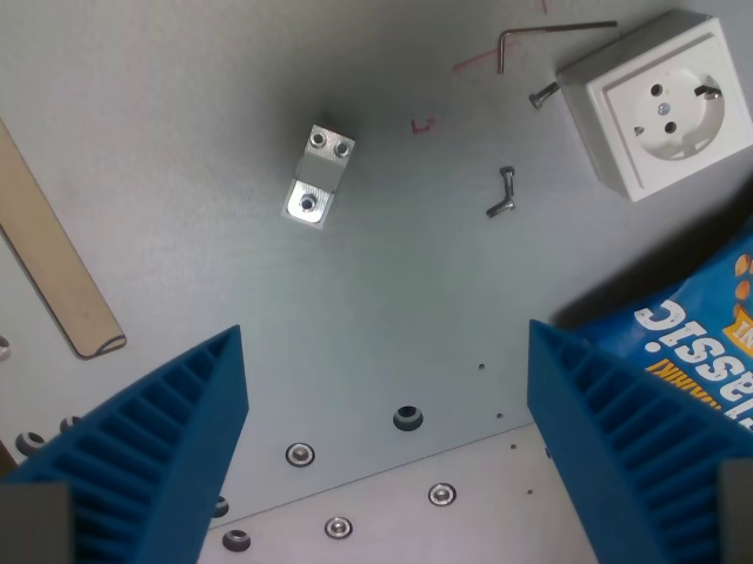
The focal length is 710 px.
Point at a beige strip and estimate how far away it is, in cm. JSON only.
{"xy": [53, 264], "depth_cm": 45.9}
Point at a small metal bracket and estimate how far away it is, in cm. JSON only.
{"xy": [319, 176], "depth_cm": 41.6}
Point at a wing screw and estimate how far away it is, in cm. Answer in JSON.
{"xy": [508, 185], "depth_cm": 45.1}
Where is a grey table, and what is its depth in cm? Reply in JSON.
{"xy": [400, 319], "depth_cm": 49.2}
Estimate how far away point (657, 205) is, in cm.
46.4
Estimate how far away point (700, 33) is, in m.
0.368
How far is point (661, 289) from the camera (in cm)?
49.1
